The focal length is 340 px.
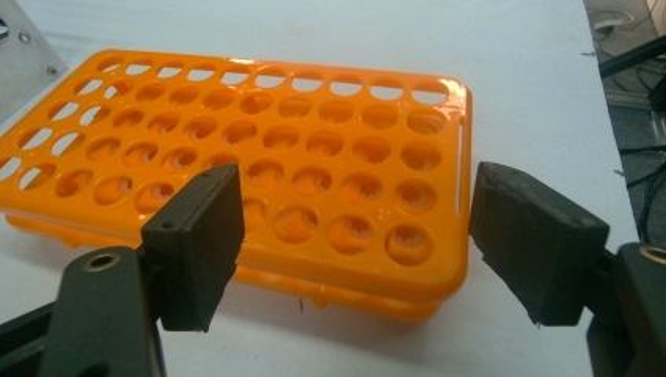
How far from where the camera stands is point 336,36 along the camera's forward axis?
301 mm

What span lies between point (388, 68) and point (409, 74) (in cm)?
8.7

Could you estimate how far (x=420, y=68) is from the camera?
0.872 ft

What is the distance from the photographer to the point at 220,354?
0.516 ft

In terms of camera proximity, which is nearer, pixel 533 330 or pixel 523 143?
pixel 533 330

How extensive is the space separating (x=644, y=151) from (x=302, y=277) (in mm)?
1437

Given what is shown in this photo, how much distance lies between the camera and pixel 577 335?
0.502 ft

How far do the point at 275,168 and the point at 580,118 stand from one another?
203 millimetres

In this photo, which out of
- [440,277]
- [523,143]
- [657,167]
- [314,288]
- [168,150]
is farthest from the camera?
[657,167]

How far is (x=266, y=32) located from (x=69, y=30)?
21.2 centimetres

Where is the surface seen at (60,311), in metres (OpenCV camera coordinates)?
(-0.044, 0.020, 0.054)

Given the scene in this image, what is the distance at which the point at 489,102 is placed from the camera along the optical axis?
0.779 feet

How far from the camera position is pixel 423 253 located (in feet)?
0.42

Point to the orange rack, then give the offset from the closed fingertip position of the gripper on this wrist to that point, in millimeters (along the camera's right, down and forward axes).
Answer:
(314, 181), offset (-17, -10, 42)

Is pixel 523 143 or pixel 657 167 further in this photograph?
pixel 657 167

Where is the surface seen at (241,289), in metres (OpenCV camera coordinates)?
(-0.047, 0.052, 0.174)

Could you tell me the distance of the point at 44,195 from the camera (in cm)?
15.7

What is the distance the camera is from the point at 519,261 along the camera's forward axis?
0.254ft
